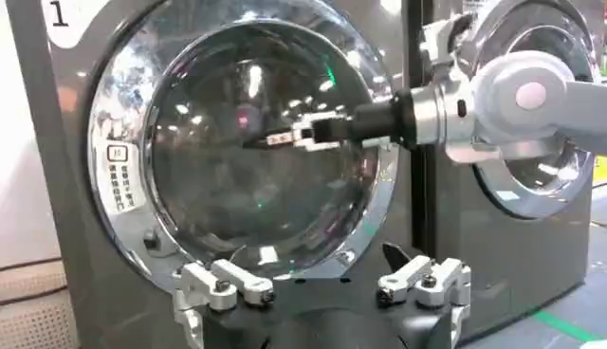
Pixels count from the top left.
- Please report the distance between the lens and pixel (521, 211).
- about 80.5 centimeters
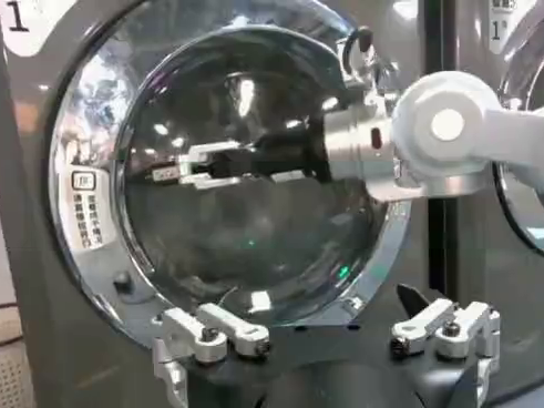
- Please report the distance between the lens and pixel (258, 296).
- about 59.4 centimeters
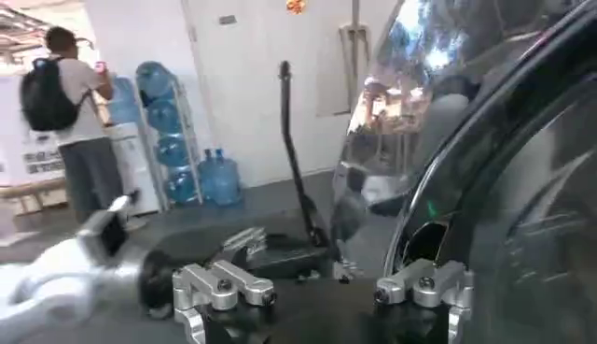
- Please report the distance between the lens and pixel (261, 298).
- about 13.6 centimeters
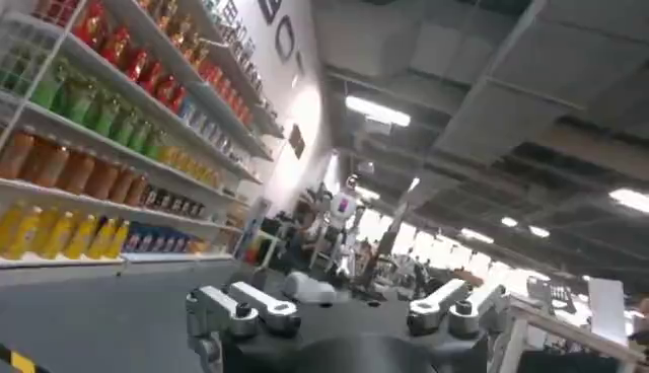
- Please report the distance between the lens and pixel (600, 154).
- about 399.4 centimeters
